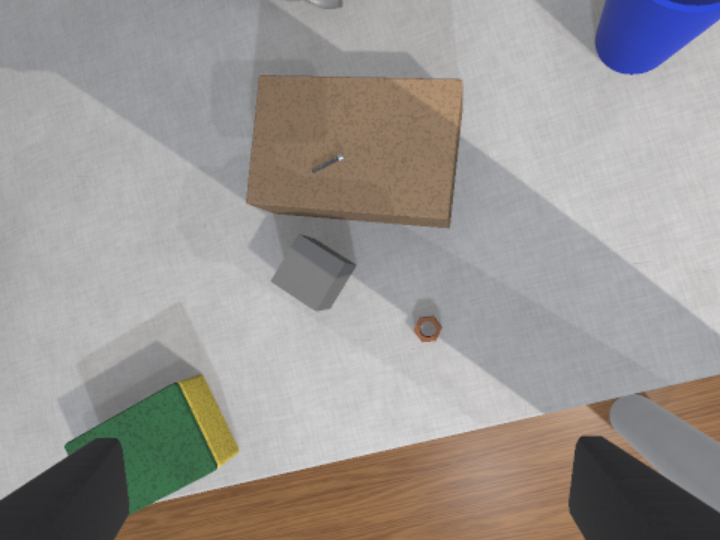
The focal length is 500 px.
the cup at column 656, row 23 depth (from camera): 10 in
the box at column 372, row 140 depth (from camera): 12 in
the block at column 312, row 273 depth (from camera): 12 in
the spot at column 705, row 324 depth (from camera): 12 in
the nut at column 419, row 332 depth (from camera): 13 in
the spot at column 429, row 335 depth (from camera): 13 in
